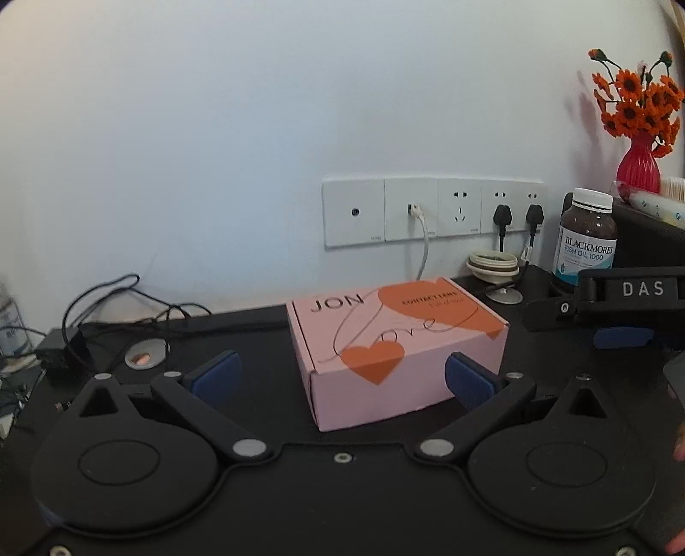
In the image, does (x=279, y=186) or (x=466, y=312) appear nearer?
(x=466, y=312)

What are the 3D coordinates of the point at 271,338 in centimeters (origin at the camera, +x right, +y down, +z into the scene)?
(-8.0, 6.7, 34.9)

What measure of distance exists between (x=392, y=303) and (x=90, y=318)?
0.43 m

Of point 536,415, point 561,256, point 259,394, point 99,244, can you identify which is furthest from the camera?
point 561,256

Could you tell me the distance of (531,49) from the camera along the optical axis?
39.7cm

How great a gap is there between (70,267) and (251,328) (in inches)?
11.71

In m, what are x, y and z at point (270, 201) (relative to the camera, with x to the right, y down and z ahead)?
(-0.093, -0.099, 0.395)

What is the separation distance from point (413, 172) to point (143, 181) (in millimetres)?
369

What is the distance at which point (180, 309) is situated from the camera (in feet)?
1.23

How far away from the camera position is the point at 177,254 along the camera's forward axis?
15.10 inches

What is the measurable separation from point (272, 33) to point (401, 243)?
1.150 ft

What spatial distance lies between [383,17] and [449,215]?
319 mm

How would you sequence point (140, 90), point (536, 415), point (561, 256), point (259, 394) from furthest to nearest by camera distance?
point (561, 256) > point (140, 90) > point (259, 394) > point (536, 415)

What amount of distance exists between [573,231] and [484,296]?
164 mm

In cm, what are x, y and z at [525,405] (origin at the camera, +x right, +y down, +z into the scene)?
(5.3, 3.7, 7.7)

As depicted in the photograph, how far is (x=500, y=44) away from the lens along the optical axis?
38.5 centimetres

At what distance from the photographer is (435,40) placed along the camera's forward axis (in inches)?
14.39

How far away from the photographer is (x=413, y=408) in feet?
0.79

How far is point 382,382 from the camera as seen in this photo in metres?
0.22

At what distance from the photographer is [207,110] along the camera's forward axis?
0.33 m

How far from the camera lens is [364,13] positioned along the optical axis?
1.087 ft

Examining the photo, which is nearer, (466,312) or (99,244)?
(466,312)
